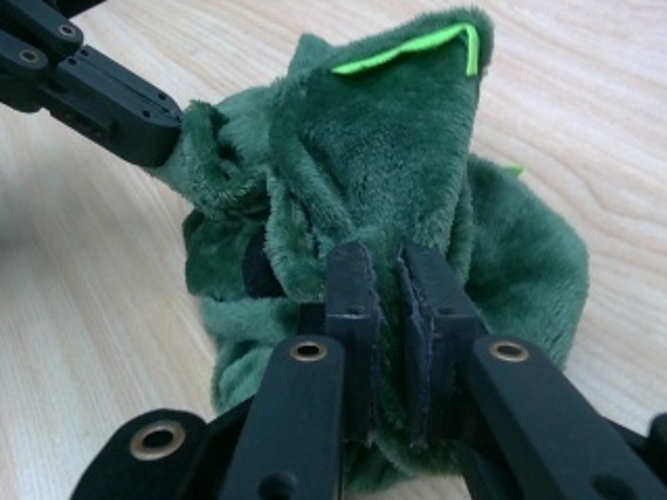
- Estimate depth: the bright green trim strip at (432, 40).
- Around 11 cm.
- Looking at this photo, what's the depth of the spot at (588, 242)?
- Around 18 cm.
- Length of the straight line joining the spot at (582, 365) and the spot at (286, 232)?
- Around 11 cm.
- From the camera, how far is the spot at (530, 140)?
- Around 22 cm.
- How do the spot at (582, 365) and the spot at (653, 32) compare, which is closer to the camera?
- The spot at (582, 365).
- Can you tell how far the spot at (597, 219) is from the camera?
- Around 18 cm.
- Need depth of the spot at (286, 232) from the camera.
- Around 11 cm.
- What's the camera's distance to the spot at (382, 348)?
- Around 9 cm.
